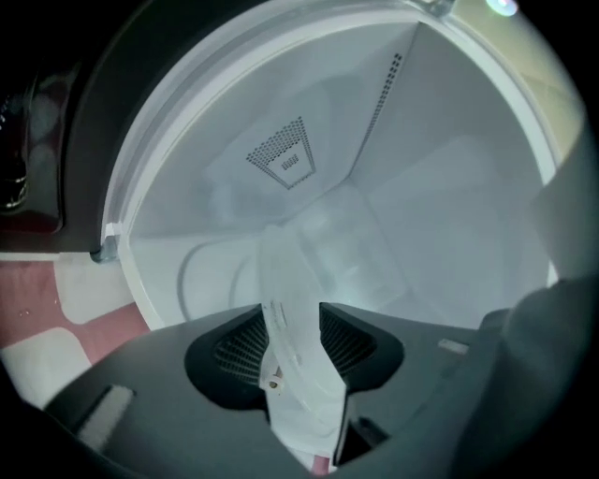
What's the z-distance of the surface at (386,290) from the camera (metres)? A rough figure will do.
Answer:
0.25
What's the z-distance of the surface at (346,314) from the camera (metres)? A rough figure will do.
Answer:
0.07
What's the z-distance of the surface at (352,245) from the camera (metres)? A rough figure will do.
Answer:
0.26
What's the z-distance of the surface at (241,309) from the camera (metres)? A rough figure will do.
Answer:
0.08
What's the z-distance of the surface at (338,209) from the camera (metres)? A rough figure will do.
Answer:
0.26
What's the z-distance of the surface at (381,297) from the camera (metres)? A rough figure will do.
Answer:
0.25
